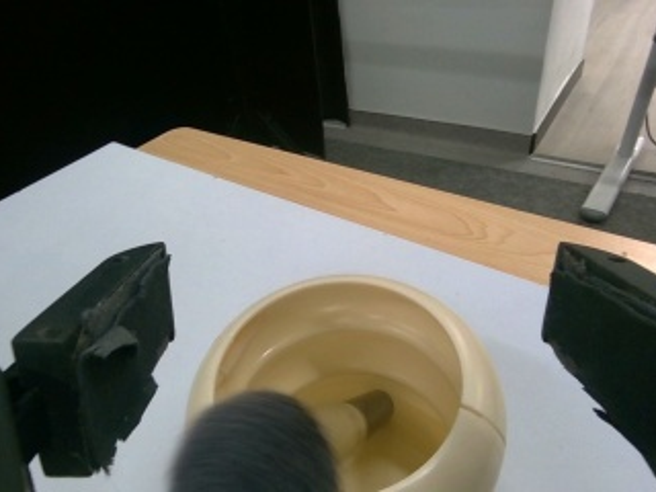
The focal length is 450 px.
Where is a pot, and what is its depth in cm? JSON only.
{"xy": [363, 359], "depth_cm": 19.3}
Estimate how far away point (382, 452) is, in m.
0.21
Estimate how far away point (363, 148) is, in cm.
182.5
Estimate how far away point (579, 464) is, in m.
0.20
